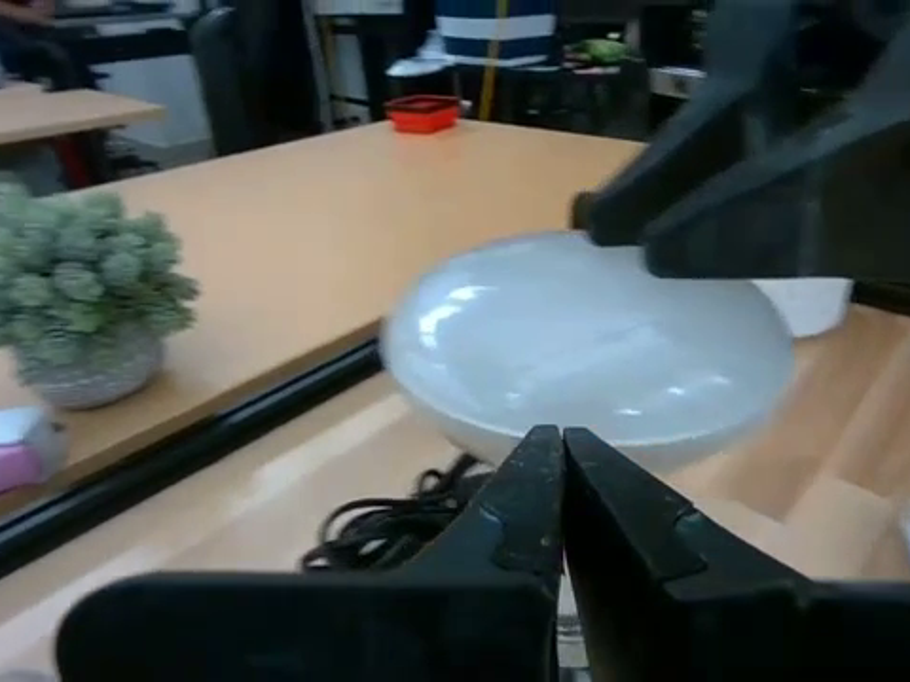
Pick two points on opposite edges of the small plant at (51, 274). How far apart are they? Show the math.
Actual size: about 12.3 cm
Edge pixels: (16, 187), (88, 364)
Size in pixels = sqrt((88 - 16)^2 + (364 - 187)^2) = 191 px
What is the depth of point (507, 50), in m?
2.247
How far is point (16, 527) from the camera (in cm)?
30.0
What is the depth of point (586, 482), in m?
0.082
